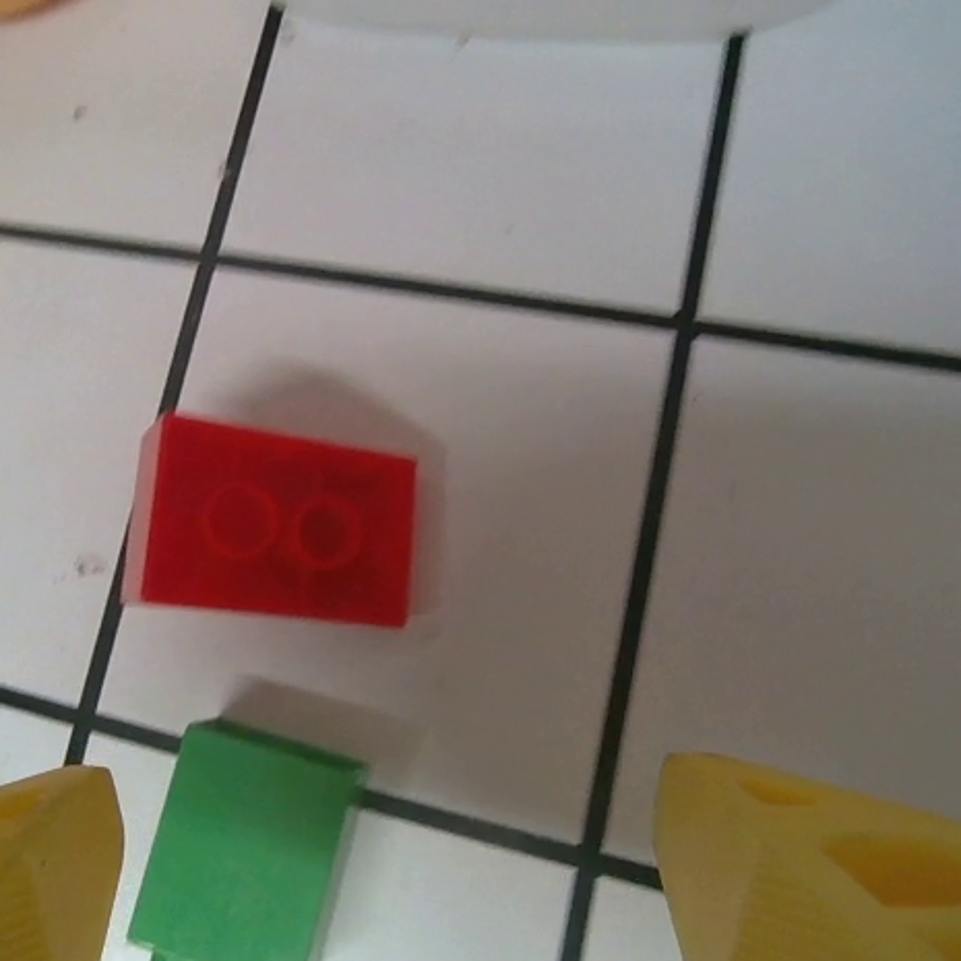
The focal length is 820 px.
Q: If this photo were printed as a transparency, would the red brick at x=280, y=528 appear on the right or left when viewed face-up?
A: left
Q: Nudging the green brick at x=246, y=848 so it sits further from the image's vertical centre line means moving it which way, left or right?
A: left
